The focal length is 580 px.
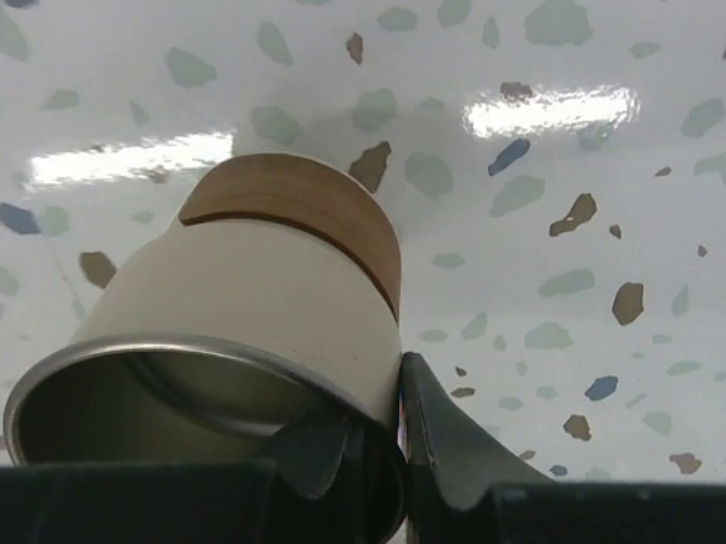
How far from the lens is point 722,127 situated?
182mm

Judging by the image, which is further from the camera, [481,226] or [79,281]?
[79,281]

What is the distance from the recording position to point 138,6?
173 millimetres

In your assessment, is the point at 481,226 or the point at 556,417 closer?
the point at 481,226

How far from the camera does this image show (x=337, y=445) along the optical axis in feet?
0.28

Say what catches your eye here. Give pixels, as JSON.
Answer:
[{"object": "brown band", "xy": [311, 197]}]

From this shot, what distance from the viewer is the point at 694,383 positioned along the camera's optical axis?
0.794 ft

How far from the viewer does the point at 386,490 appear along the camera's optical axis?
11.8 centimetres

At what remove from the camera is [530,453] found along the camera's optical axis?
0.888 feet

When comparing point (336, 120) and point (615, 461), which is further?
point (615, 461)

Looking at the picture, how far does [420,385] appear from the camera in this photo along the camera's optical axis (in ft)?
0.38

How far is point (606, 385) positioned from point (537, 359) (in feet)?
0.12

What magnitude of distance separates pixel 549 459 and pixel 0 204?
0.25 m

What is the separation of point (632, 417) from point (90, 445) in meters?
0.22

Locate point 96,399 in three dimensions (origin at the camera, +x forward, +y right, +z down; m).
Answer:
(0.133, -0.060, 0.029)

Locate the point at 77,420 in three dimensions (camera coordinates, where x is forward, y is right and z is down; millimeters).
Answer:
(129, -62, 33)

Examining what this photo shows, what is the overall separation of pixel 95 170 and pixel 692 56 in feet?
0.64

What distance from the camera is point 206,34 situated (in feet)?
0.58
